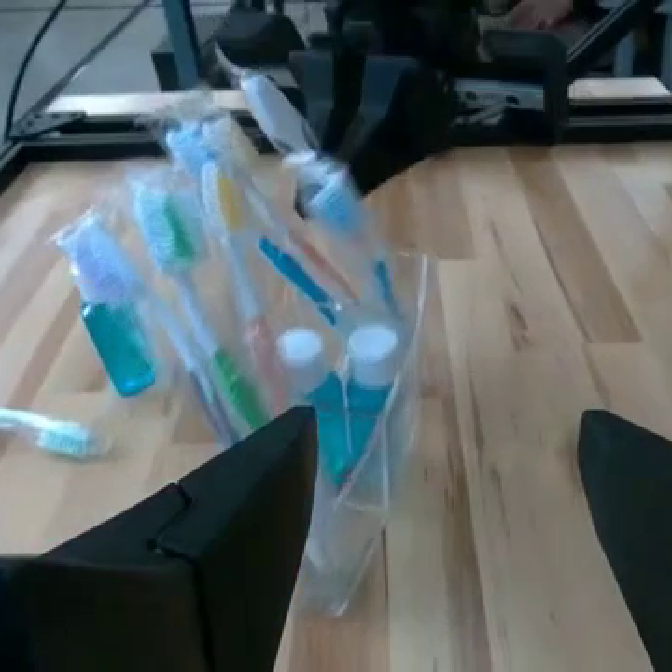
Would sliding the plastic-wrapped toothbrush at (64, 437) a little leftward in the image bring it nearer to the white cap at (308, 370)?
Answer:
no
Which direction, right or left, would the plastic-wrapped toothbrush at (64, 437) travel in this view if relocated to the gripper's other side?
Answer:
right
